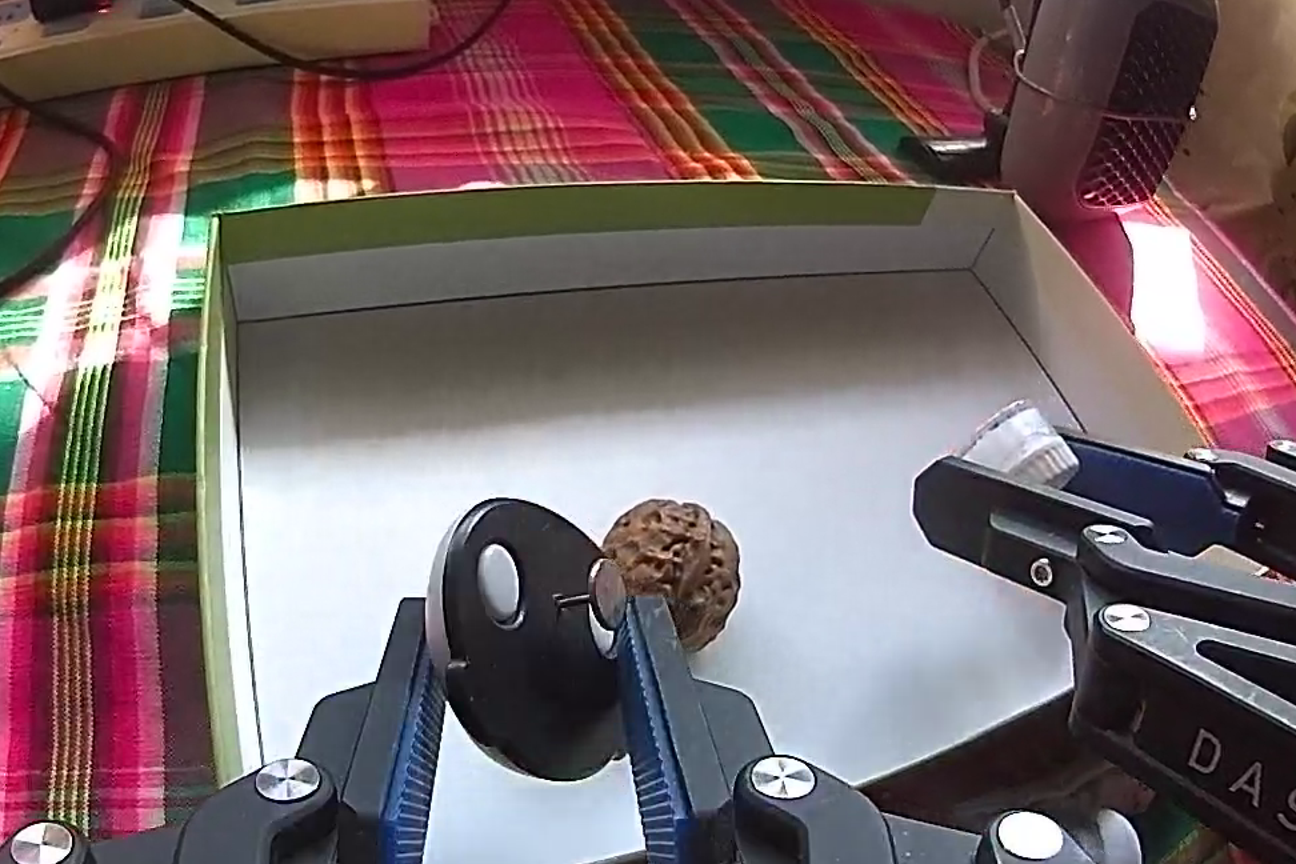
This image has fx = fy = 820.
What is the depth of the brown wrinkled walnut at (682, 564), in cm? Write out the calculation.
True span ≈ 2.7 cm
Opposite edges: (631, 510), (730, 614)
Apparent span = √((730 - 631)² + (614 - 510)²) = 144 px
Depth = focal length × true span / apparent span = 820 × 2.7 / 144 = 15.4 cm
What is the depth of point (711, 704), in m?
0.09
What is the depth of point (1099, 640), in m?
0.08
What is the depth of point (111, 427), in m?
0.18
